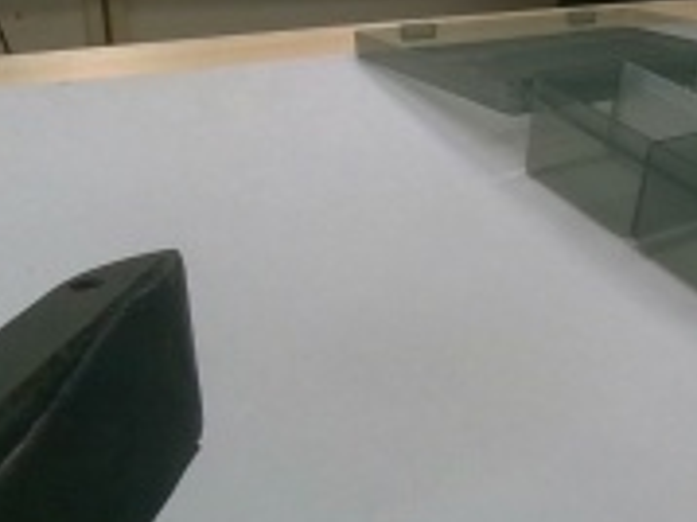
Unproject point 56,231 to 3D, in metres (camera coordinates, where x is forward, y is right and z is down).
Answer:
(0.285, -0.090, -0.009)

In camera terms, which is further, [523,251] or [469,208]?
[469,208]

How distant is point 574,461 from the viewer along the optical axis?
0.203m

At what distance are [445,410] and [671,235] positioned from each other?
10.6cm

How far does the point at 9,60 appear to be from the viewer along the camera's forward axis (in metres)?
0.467

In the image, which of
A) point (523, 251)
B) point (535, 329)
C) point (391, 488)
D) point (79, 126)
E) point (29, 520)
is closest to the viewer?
point (29, 520)

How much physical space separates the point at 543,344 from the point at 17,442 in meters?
0.189

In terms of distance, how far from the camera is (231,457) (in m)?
0.205

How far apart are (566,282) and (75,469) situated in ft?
0.696

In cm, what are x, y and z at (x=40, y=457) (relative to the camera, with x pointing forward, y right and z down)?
(7.3, -2.4, 1.6)

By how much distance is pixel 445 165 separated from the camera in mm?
333

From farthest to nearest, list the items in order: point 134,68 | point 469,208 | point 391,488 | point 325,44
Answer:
point 325,44 → point 134,68 → point 469,208 → point 391,488

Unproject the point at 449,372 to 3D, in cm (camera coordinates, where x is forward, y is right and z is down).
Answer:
(23.1, 2.8, 3.0)

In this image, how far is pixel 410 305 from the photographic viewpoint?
10.06 inches

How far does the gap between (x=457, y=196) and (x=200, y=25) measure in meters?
1.369

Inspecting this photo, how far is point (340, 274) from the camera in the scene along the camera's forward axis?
269mm

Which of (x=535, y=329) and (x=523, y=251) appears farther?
(x=523, y=251)

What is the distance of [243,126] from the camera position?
1.164 ft

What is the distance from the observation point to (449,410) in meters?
0.218

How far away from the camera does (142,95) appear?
374 mm

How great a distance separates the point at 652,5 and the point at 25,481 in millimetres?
670

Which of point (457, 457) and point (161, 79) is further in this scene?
point (161, 79)

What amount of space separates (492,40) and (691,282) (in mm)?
229
